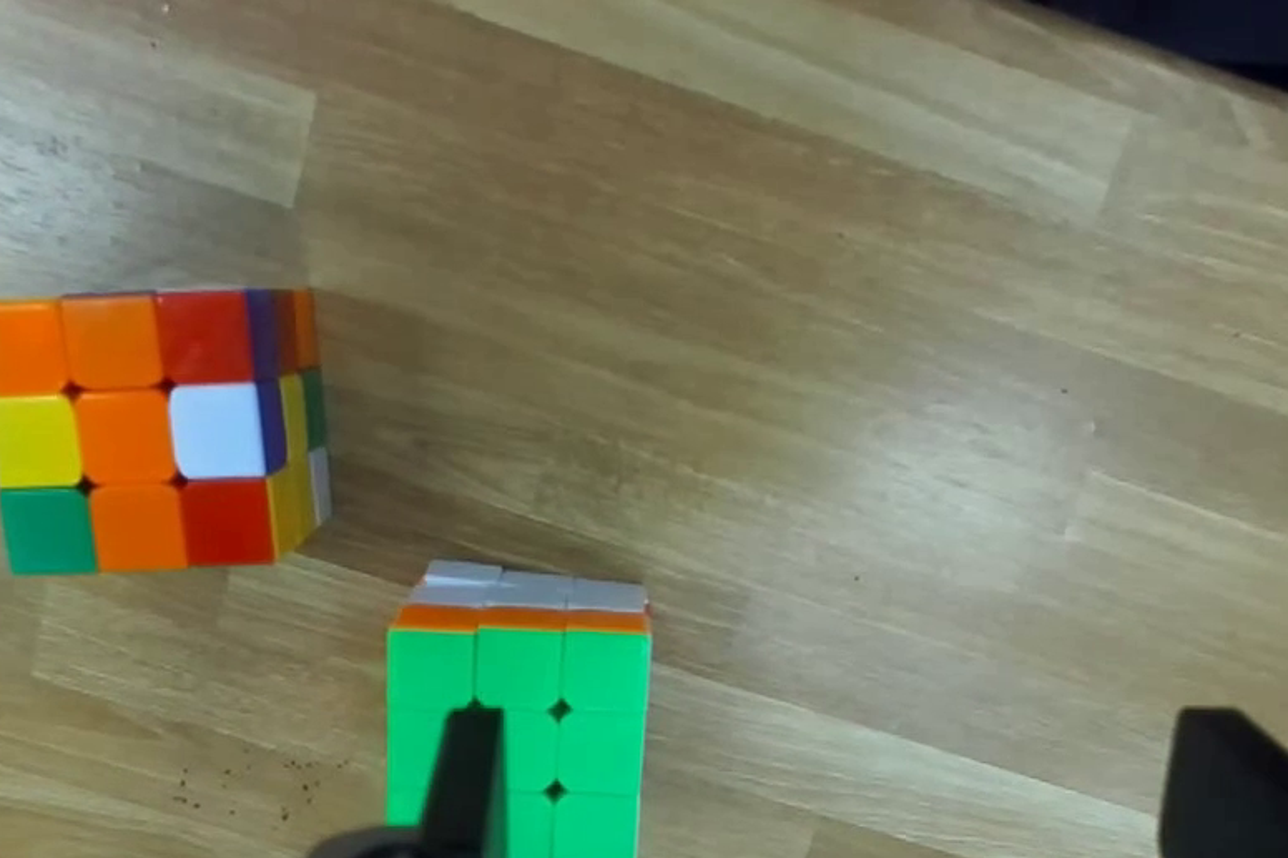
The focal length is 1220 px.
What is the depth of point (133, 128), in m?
0.286
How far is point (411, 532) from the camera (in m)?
0.313
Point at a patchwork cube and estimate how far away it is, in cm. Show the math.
Position in the image: (152, 388)
Edge pixels: (143, 292), (160, 569)
Span in pixels = sqrt((160 - 143)**2 + (569 - 292)**2) = 278 px
Actual span ~ 5.6 cm
Depth = focal length * actual span / span in pixels = 1220 * 5.6 / 278 = 24.6 cm
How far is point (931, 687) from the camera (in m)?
0.326
